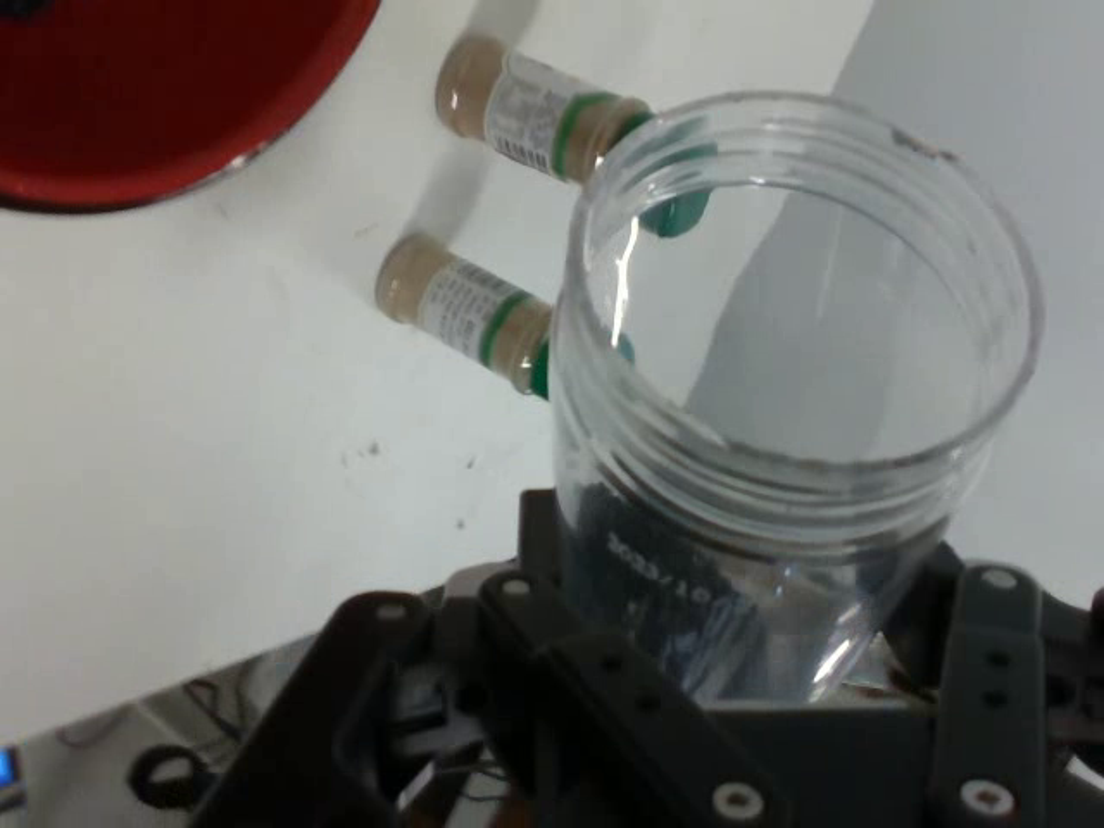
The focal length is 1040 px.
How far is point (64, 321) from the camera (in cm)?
30.4
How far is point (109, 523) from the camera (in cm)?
35.9
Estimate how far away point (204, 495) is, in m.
0.39
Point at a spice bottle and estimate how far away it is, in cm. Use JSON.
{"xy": [432, 288], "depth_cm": 40.6}
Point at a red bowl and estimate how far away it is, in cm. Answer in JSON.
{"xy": [131, 99], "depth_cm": 24.0}
